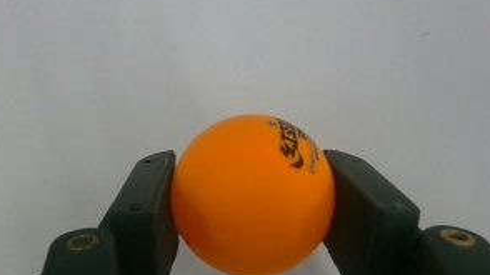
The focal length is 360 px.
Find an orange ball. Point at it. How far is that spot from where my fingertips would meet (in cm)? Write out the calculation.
Where the fingertips would meet: at (251, 209), depth ≈ 11.2 cm
Orange ball: at (254, 180), depth ≈ 8.4 cm
Forward = object depth - fingertip depth = 8.4 - 11.2 = -2.8 cm
Right of the fingertips ≈ -0.2 cm
Down from the fingertips ≈ -0.8 cm
Distance = √(forward² + right² + down²) = √((-2.8)² + (-0.2)² + (-0.8)²) = 2.9 cm
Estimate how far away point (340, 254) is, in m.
0.092
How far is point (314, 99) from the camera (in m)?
0.146
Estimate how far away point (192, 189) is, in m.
0.088
